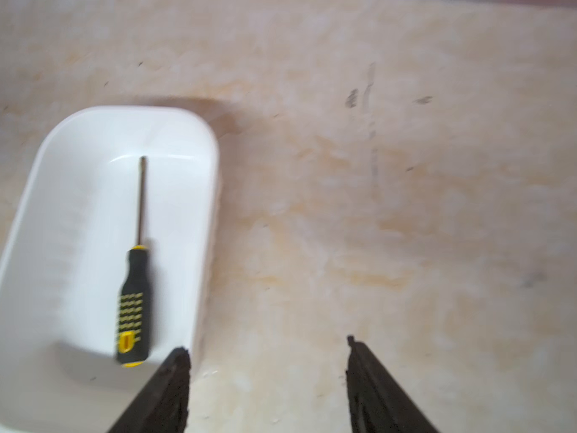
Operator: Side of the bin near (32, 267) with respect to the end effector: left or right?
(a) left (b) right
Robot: a
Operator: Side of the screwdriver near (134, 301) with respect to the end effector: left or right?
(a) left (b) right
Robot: a
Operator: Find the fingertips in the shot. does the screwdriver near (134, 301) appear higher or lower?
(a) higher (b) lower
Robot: a
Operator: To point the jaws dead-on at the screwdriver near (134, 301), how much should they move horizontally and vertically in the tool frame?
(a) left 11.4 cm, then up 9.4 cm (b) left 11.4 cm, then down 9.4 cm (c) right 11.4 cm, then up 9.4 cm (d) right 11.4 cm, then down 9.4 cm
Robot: b
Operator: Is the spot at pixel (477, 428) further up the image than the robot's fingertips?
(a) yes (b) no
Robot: b
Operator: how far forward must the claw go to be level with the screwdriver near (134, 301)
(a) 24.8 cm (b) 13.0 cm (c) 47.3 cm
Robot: b
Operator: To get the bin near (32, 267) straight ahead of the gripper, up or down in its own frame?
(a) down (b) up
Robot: a
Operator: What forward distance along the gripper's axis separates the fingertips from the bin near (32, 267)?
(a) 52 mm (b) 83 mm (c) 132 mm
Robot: c
